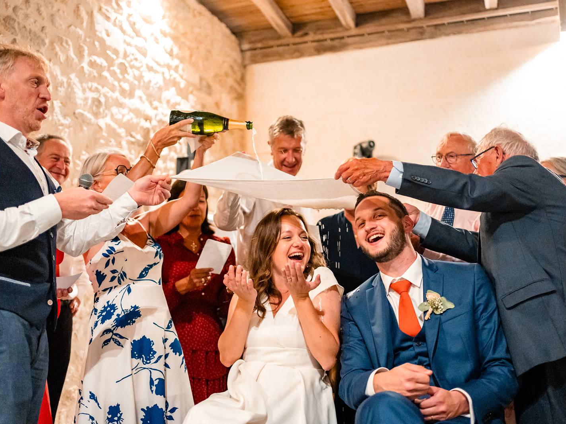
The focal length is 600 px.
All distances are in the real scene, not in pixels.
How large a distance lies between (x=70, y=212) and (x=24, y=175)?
279 mm

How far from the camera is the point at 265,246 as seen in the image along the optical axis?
3.10 meters

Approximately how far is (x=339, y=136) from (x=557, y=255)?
4.84 metres

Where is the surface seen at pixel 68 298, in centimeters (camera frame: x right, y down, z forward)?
(-133, 54, 374)

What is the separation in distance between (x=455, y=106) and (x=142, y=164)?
4.69m

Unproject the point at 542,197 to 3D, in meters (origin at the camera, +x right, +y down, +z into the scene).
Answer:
(1.13, -0.07, 2.59)

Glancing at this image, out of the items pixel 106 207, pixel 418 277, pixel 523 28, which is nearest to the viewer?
pixel 106 207

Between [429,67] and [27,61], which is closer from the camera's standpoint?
[27,61]

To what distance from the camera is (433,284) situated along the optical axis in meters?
2.68

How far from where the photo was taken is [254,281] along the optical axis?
3059 mm

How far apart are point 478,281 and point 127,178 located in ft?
5.59

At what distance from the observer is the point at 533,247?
2548 mm

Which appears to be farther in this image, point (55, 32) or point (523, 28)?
point (523, 28)

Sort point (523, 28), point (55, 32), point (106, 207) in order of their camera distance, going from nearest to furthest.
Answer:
point (106, 207), point (55, 32), point (523, 28)

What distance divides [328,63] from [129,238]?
4.95m

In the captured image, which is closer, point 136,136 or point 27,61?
point 27,61

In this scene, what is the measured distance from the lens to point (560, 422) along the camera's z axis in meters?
2.46

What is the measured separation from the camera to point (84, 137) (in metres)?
4.85

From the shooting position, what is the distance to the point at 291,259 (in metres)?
3.03

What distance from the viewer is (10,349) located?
6.86 feet

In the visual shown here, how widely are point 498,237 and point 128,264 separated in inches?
68.8

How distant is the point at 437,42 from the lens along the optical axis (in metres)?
6.94

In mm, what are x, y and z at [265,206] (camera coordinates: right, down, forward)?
(-123, -37, 4121)
